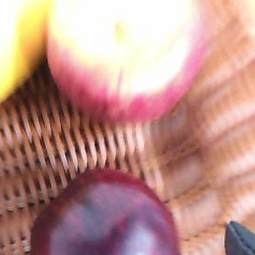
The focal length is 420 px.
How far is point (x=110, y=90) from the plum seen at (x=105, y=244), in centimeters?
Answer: ~6.0 centimeters
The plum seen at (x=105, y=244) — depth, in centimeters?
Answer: It's about 15.4 centimeters away.
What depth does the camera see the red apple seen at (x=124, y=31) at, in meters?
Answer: Depth: 0.171 meters.
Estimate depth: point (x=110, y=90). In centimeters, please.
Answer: Estimated at 17.0 centimeters.
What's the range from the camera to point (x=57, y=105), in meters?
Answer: About 0.227 meters.
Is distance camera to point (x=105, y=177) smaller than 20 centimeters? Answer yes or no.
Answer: Yes.
